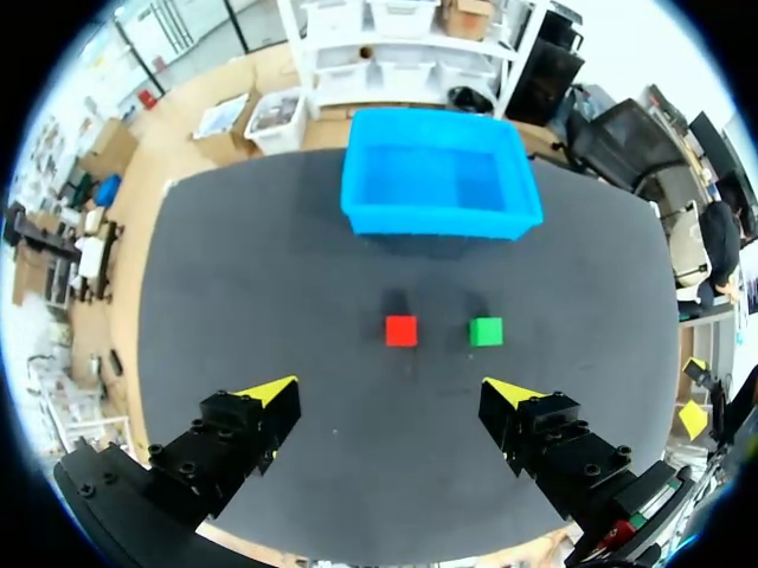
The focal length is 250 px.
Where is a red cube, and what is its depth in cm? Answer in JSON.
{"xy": [400, 326], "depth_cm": 26.1}
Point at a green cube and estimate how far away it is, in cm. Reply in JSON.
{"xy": [486, 330], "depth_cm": 26.1}
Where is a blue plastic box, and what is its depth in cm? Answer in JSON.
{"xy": [428, 172], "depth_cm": 32.9}
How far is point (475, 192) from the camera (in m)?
0.324
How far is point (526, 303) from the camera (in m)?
0.296
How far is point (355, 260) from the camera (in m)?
0.303
